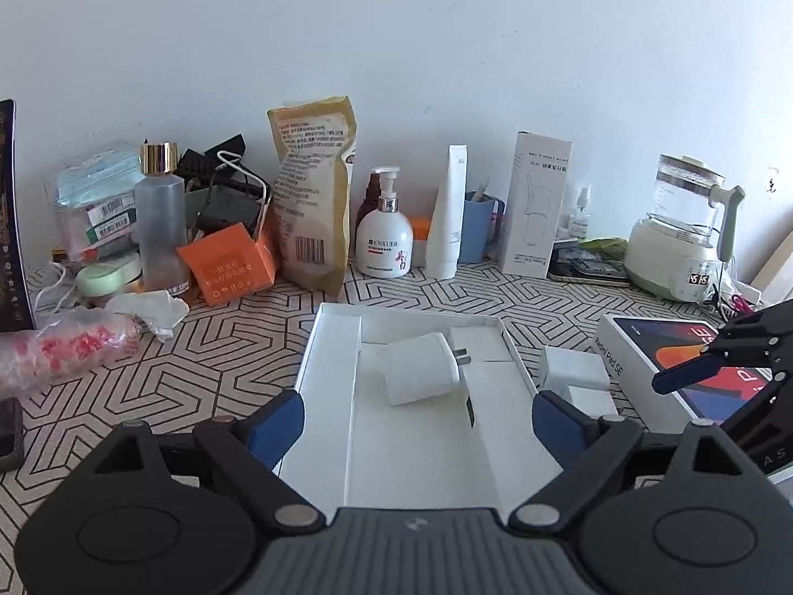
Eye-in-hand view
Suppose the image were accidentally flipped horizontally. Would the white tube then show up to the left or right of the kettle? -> Right
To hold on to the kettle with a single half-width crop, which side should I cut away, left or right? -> Left
